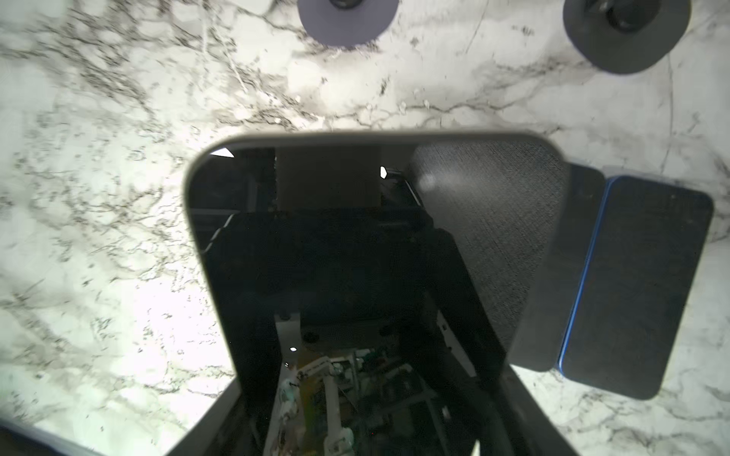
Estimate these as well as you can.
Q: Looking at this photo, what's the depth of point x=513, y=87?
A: 196 mm
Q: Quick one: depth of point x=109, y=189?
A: 226 mm
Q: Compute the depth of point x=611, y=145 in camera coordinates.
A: 191 mm
